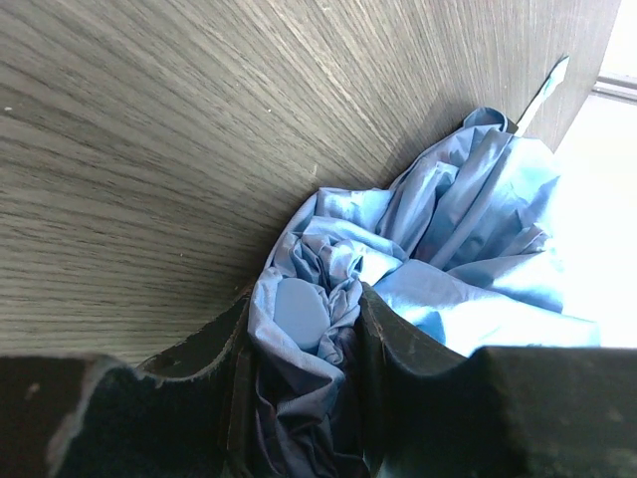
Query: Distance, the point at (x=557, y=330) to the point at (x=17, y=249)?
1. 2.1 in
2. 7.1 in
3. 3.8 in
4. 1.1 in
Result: 2
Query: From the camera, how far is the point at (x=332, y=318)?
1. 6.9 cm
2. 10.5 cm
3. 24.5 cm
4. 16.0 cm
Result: 2
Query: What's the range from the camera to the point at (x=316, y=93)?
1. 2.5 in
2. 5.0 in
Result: 2
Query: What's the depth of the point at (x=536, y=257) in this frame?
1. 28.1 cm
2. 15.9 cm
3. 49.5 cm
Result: 2
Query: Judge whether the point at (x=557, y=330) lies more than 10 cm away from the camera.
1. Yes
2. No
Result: 1
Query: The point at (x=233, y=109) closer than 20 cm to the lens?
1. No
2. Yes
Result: 2
